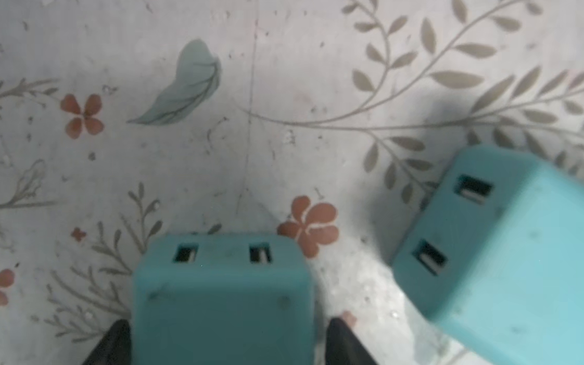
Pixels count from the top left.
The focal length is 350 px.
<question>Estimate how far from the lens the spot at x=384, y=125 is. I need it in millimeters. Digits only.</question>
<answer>99</answer>
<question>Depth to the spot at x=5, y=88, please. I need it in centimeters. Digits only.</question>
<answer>8.1</answer>
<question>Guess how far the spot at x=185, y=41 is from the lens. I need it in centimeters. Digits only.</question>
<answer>8.6</answer>
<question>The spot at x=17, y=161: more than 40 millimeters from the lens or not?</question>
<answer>Yep.</answer>
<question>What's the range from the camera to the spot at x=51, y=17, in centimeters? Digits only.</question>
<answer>7.9</answer>
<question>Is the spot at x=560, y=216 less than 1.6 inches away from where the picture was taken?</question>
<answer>Nope.</answer>
